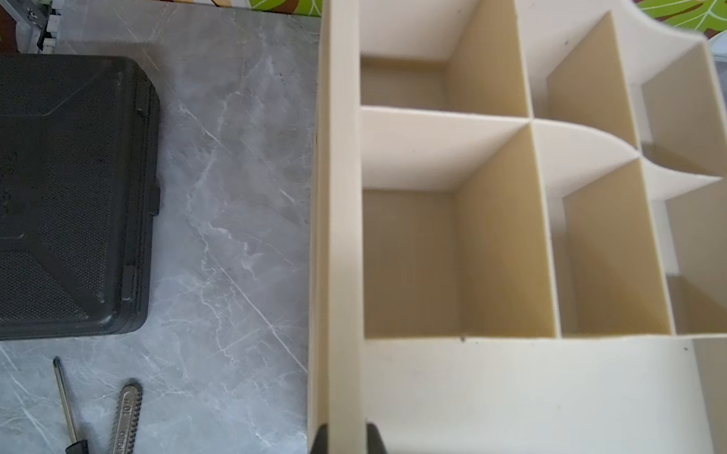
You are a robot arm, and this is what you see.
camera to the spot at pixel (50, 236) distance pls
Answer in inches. About 10.7 inches from the camera.
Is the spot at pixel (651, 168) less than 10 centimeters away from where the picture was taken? No.
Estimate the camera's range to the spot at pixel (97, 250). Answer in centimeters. Approximately 27.4 centimeters.
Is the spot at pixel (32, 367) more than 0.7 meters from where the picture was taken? No.
